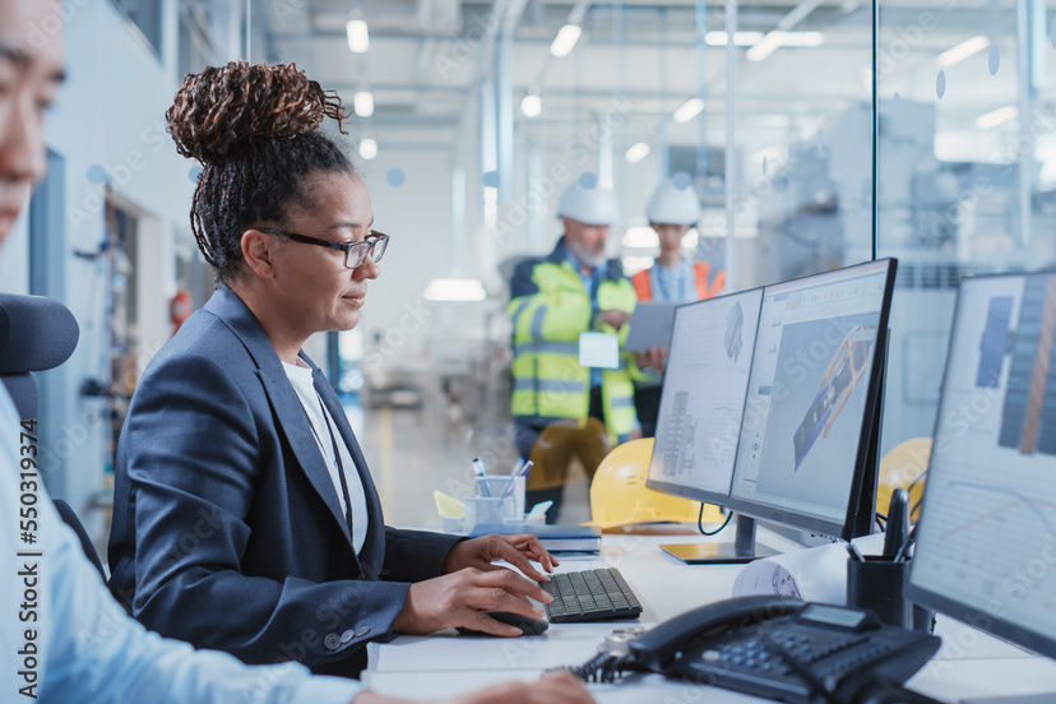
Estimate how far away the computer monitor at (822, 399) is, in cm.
136.1
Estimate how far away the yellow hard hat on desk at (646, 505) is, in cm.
244.9
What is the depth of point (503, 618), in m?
1.228
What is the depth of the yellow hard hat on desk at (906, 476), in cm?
240.4
